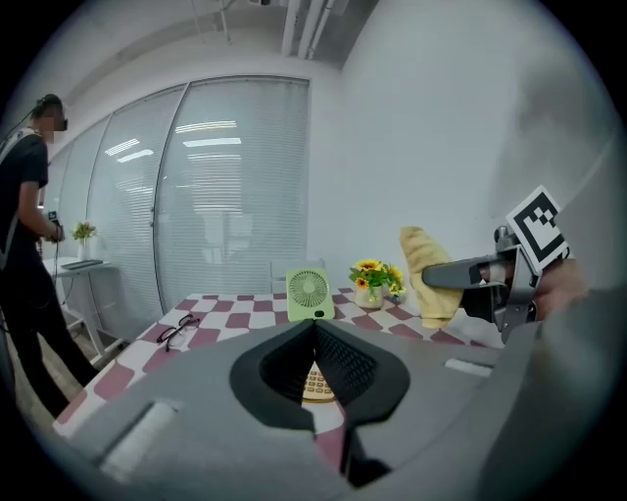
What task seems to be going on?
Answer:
Someone is using a hand-held gripper to pick up or move a yellow cloth over the table.
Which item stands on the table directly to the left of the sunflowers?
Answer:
a green fan
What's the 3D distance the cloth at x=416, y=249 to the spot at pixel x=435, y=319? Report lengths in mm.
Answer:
98 millimetres.
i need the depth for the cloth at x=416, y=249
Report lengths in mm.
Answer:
180 millimetres.
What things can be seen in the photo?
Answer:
fan, flowers, glasses, yellow cloth, checkered tablecloth, grippers, person
